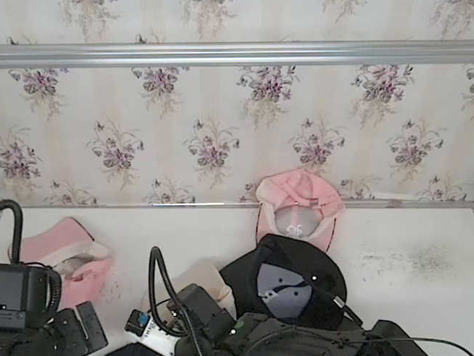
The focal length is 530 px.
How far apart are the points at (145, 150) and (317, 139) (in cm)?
38.4
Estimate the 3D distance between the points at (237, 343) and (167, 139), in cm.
59.3
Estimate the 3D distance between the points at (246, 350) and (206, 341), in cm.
9.3
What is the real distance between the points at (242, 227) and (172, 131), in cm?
26.7
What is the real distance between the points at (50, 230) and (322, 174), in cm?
63.9
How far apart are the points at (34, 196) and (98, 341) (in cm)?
67.9
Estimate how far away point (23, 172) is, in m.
1.208
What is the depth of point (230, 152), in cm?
118.8
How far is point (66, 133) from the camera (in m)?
1.130
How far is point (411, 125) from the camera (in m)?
1.142
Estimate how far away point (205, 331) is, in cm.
76.5
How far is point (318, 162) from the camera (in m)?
1.220
